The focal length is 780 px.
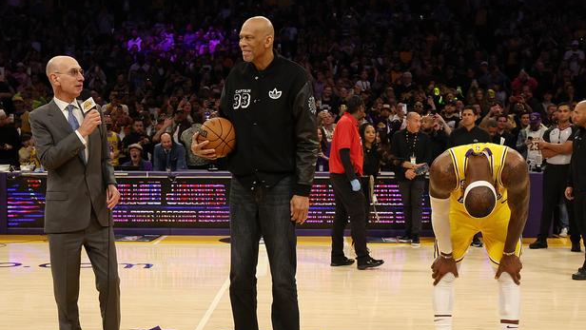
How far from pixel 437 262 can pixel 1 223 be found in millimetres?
8634

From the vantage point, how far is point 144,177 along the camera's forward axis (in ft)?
39.1

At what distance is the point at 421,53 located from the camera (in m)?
18.1

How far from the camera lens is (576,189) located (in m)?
9.27

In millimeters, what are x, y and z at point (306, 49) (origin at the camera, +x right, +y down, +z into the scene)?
(327, -2732, 18545)

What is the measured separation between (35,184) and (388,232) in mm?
5420

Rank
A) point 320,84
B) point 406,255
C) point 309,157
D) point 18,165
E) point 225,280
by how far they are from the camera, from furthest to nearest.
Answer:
point 320,84
point 18,165
point 406,255
point 225,280
point 309,157

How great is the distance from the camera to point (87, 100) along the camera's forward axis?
523 centimetres

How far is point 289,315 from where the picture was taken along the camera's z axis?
16.3 feet

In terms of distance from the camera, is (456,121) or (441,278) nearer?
(441,278)

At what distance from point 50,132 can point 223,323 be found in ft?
8.01

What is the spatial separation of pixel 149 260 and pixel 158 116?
5.93 m

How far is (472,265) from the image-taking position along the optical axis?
971 centimetres

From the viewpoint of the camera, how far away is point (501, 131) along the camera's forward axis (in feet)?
40.5

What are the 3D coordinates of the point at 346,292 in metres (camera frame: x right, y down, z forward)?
(0.56, 1.32, 8.12)

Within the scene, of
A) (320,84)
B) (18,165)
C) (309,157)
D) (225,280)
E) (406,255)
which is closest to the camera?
(309,157)

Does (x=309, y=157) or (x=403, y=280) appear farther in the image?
(x=403, y=280)

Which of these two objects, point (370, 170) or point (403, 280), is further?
point (370, 170)

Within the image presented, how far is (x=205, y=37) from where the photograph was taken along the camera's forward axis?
63.6 ft

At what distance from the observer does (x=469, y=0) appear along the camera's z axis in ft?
68.4

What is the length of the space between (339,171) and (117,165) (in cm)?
478

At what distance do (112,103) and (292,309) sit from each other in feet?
35.1

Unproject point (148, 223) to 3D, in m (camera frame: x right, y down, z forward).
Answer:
(-2.22, 0.89, 12.04)
